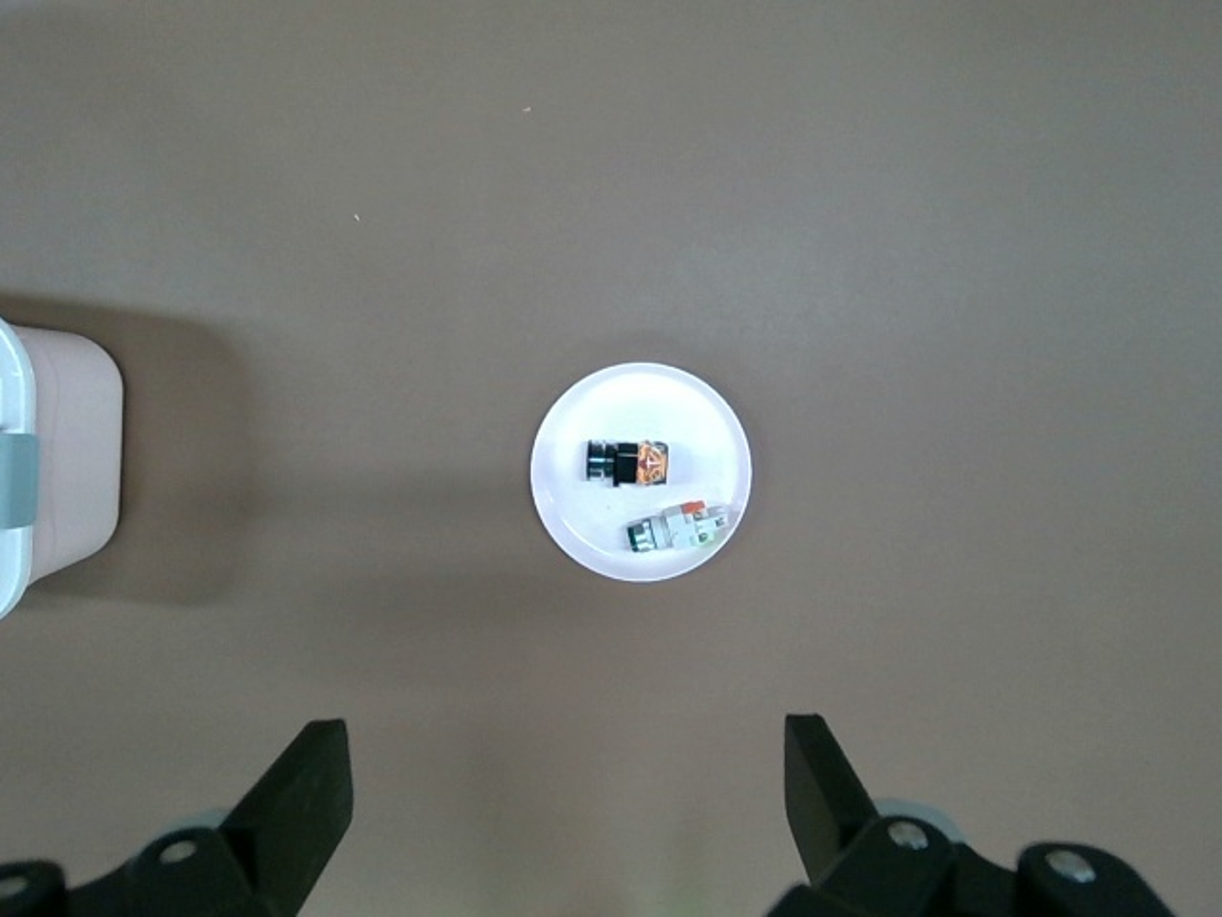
Operator: Would you mind estimating how wide the pale round plate is? Tell me briefly.
Robot: Somewhere near 18.5 cm.
Operator: What's the distance from my viewpoint to the pale round plate? Tell me briefly.
Robot: 62.5 cm or so.
